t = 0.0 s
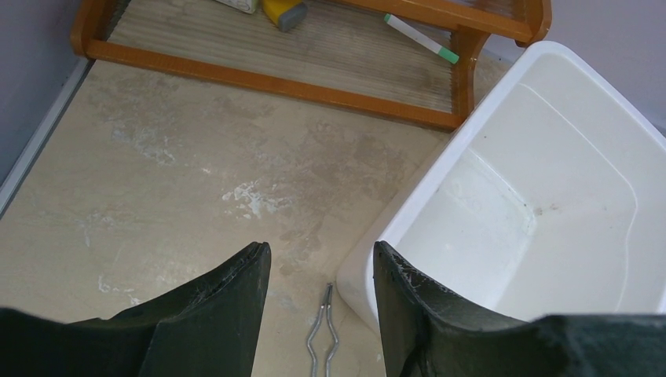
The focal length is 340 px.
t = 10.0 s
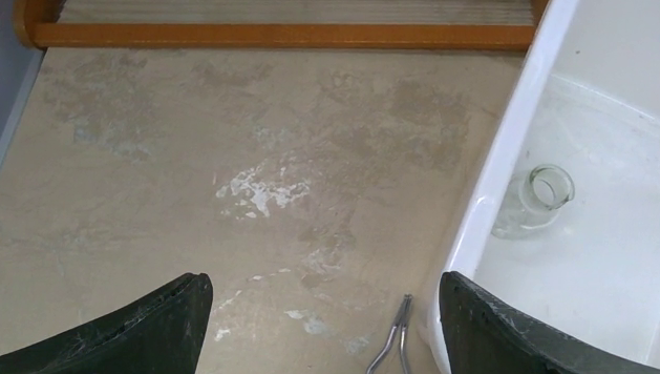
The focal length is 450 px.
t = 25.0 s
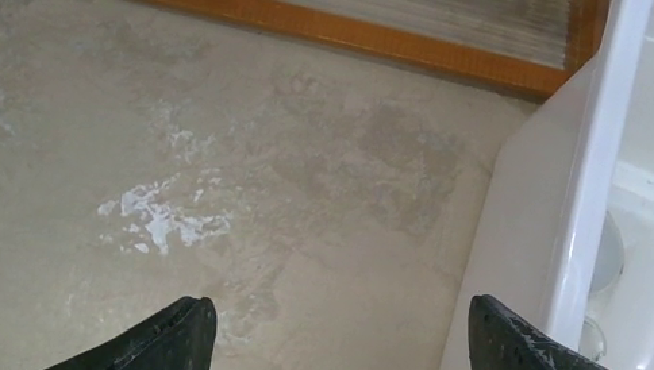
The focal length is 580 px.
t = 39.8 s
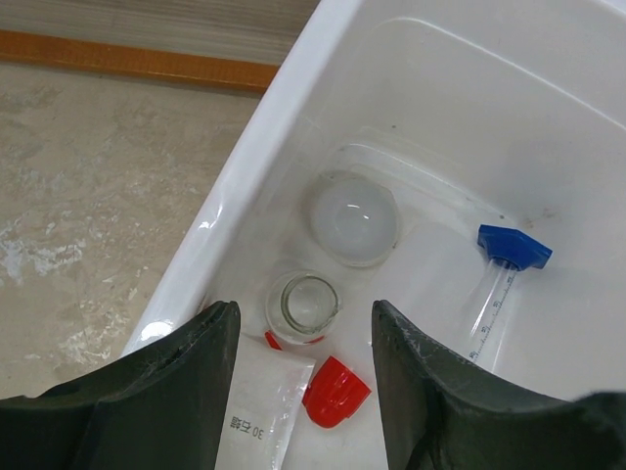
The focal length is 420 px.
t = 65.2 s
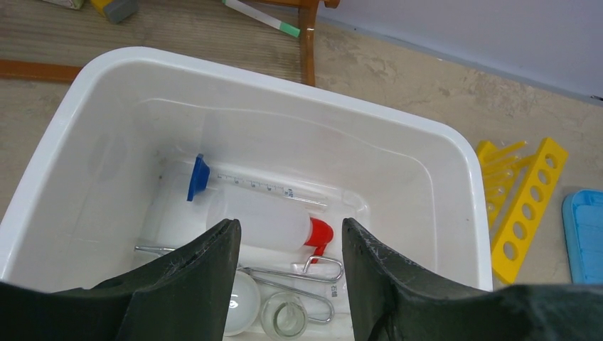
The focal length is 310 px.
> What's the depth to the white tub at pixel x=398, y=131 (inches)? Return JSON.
{"answer_in": 10.9}
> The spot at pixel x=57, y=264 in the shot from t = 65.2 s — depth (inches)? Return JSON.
{"answer_in": 8.2}
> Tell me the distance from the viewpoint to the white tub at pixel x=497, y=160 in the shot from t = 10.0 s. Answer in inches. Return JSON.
{"answer_in": 8.2}
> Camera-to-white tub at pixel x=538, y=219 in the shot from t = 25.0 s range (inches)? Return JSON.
{"answer_in": 10.7}
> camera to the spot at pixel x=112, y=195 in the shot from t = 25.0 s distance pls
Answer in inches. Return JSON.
{"answer_in": 14.5}
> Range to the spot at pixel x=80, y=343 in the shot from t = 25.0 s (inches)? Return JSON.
{"answer_in": 13.5}
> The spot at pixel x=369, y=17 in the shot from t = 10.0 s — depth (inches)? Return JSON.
{"answer_in": 17.4}
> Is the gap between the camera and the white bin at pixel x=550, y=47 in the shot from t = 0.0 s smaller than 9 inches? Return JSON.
{"answer": false}
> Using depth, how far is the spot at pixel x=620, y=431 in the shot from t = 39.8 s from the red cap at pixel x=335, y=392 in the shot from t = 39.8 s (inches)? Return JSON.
{"answer_in": 9.6}
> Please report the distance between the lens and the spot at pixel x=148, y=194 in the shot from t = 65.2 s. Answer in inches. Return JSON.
{"answer_in": 14.2}
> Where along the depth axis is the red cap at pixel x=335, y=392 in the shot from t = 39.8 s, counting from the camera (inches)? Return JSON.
{"answer_in": 10.2}
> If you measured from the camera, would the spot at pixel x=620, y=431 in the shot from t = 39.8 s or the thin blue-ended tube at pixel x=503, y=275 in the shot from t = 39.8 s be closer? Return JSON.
{"answer": "spot at pixel x=620, y=431 in the shot from t = 39.8 s"}
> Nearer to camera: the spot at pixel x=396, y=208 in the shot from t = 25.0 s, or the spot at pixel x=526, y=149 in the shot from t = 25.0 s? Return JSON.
{"answer": "spot at pixel x=526, y=149 in the shot from t = 25.0 s"}
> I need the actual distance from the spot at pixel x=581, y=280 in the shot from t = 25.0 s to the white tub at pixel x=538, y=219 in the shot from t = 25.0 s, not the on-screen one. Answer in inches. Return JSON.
{"answer_in": 2.7}
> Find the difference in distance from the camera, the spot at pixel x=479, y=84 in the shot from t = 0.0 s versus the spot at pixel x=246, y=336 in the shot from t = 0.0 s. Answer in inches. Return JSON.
{"answer_in": 16.6}
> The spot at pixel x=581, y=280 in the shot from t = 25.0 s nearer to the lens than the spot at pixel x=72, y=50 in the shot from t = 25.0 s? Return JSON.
{"answer": true}
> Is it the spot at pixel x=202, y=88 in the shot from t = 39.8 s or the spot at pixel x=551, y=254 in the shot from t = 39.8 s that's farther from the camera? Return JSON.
{"answer": "spot at pixel x=202, y=88 in the shot from t = 39.8 s"}
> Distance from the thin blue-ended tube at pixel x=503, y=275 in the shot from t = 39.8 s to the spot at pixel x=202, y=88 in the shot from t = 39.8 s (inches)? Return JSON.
{"answer_in": 10.6}
